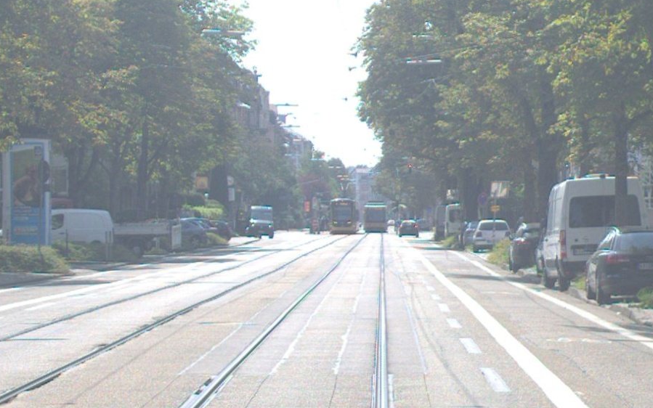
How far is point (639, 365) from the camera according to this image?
24.8 m

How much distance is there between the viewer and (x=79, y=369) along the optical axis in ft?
76.3

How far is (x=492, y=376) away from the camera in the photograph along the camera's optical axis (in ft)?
74.3

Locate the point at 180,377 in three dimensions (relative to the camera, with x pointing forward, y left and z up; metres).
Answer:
(22.14, 1.29, -1.53)

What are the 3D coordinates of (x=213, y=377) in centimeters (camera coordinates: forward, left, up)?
(2225, 100, -154)

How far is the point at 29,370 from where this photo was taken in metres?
23.0

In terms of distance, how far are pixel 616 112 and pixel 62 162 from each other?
78.0 feet

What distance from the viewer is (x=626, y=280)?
4459 centimetres

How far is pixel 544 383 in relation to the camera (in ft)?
71.3

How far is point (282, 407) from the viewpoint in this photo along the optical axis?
1890 cm

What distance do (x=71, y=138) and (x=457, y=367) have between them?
5708cm

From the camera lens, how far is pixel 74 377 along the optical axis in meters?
22.7

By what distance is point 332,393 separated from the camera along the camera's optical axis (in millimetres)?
20249

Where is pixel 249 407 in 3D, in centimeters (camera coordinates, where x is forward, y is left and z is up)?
(1885, 58, -153)
